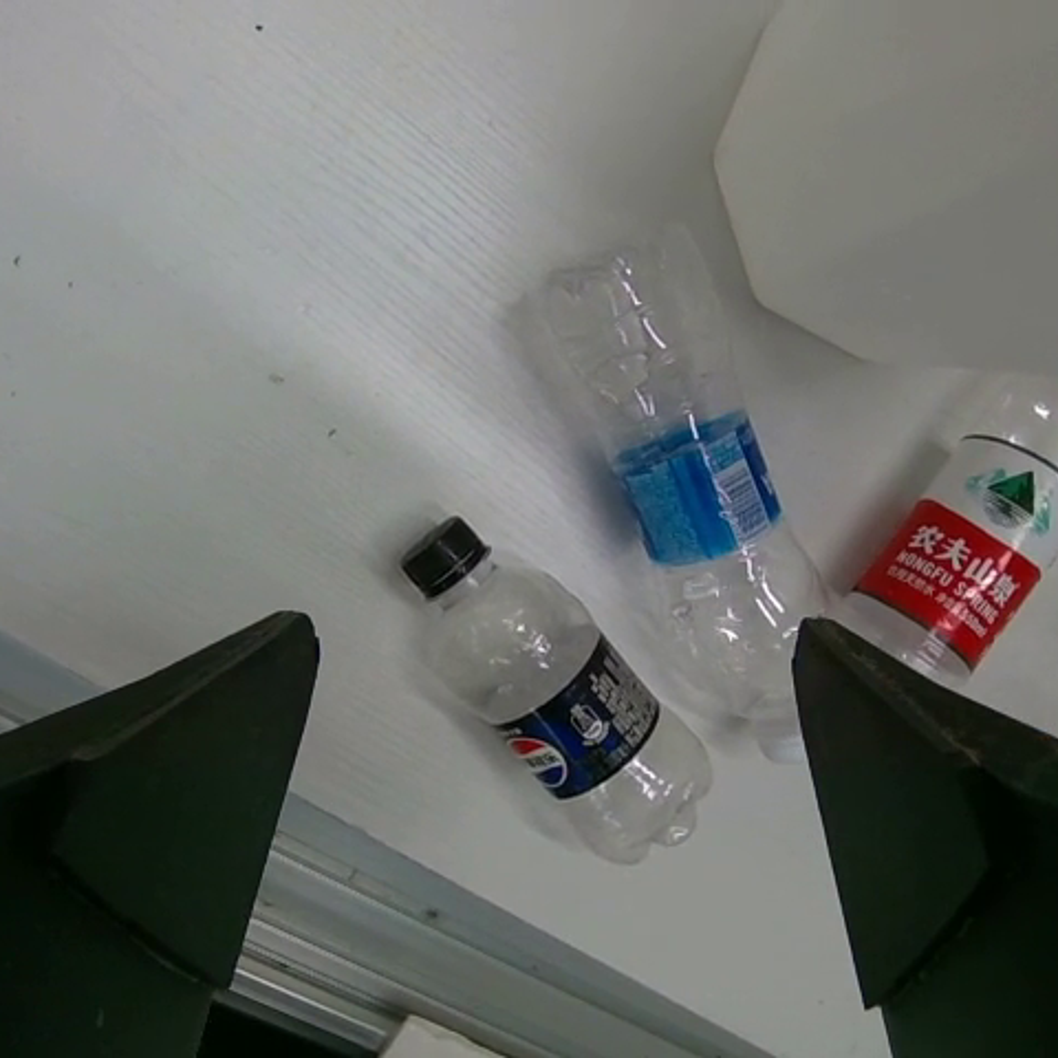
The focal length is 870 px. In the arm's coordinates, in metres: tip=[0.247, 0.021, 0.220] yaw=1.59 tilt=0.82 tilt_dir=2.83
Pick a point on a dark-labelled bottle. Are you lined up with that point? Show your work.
Dark-labelled bottle: at (554, 697)
Going straight down, the gripper lands at: (396, 520)
Error right in the image ~ 0.050 m
Error up in the image ~ -0.063 m
Image right, in the arm's axes = (cos(yaw), sin(yaw)) = (cos(1.59), sin(1.59)) = (-0.019, 1.000)
Image up, in the arm's axes = (-sin(yaw), cos(yaw)) = (-1.000, -0.019)
Move = error right * image right + error up * image up = 0.050 * (-0.019, 1.000) + (-0.063) * (-1.000, -0.019) = (0.062, 0.051) m
New position = tip + move = (0.247, 0.021) + (0.062, 0.051) = (0.309, 0.072) m
Length of the move = sqrt(0.062**2 + 0.051**2) = 0.080 m
Lined up (within 0.02 m)? 0.080 >= 0.02, so no
